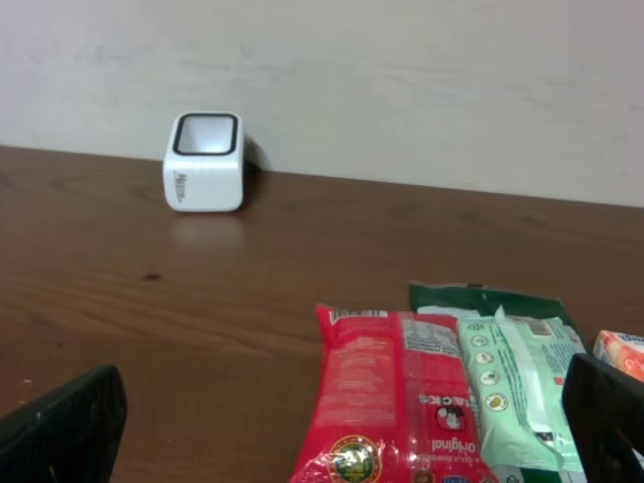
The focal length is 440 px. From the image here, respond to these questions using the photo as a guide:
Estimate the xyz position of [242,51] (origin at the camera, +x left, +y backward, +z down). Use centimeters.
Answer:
(10.1, -55.6, -24.2)

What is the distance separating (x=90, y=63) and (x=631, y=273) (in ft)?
2.330

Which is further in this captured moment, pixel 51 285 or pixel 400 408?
pixel 51 285

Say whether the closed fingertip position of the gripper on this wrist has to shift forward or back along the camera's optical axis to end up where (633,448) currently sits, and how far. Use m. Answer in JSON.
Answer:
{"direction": "back", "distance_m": 0.022}

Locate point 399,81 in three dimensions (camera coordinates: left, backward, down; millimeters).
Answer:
(-98, -543, -202)

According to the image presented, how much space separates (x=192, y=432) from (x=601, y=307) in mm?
359

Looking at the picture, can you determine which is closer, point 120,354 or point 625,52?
point 120,354

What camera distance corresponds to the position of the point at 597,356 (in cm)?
30.7

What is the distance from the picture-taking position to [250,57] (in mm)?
558

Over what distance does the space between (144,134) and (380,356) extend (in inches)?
20.43

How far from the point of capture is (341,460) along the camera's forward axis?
0.742 feet

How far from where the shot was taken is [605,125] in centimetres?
52.9

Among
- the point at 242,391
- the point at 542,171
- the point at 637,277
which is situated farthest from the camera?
the point at 542,171

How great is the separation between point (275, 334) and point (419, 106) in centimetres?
36.1

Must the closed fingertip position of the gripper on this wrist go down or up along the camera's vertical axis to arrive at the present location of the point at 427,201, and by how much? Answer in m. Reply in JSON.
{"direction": "up", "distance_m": 0.086}

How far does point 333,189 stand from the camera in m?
0.583

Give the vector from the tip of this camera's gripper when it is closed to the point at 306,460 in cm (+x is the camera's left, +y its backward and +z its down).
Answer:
(1.1, -13.4, 8.1)

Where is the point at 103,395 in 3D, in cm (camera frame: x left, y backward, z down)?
(4.3, -8.8, 3.1)

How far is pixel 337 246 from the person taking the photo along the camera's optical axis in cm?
46.3

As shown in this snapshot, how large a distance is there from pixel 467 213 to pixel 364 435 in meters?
0.369

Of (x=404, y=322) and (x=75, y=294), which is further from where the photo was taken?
(x=75, y=294)

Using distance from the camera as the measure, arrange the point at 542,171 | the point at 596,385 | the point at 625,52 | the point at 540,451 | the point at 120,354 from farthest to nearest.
the point at 542,171, the point at 625,52, the point at 120,354, the point at 540,451, the point at 596,385

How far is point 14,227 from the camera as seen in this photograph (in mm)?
477

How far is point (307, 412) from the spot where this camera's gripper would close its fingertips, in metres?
0.207

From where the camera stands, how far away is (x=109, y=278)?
404 mm

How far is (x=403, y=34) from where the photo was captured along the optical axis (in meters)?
0.515

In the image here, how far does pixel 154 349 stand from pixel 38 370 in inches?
3.04
